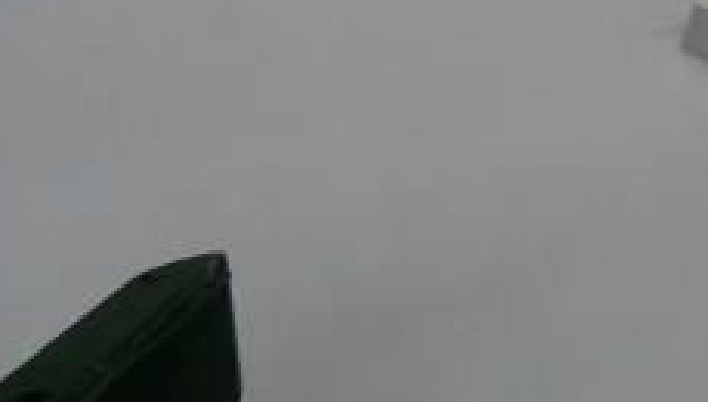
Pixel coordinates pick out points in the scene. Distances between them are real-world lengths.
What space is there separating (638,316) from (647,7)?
234 mm

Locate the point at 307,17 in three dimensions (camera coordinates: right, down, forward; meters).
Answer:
(-0.022, -0.094, 0.360)

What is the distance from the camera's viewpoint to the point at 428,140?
0.27 m

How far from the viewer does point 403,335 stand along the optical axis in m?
0.20

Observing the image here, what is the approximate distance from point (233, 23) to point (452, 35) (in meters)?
0.11

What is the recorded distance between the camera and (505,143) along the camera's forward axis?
0.884 feet

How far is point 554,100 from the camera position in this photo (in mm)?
292

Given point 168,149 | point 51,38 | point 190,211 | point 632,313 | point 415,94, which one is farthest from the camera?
point 51,38

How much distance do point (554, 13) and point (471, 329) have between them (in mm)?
225

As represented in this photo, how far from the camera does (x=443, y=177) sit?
0.25 metres

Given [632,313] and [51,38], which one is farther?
[51,38]

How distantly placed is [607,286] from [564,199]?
0.146 ft

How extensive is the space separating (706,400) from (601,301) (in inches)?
1.72

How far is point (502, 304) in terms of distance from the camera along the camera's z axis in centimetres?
20.5

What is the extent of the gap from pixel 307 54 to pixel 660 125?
0.17 meters

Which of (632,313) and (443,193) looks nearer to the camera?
(632,313)

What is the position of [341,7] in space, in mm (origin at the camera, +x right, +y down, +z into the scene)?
(-5, -102, 367)

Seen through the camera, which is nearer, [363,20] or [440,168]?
[440,168]

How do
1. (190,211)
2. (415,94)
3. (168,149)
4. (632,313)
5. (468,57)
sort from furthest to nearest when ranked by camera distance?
1. (468,57)
2. (415,94)
3. (168,149)
4. (190,211)
5. (632,313)

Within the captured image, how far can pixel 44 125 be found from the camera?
0.956ft

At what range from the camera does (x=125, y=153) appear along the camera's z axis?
275 millimetres

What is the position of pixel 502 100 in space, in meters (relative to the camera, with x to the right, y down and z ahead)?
(0.066, -0.045, 0.294)

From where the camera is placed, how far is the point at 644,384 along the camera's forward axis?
178 millimetres
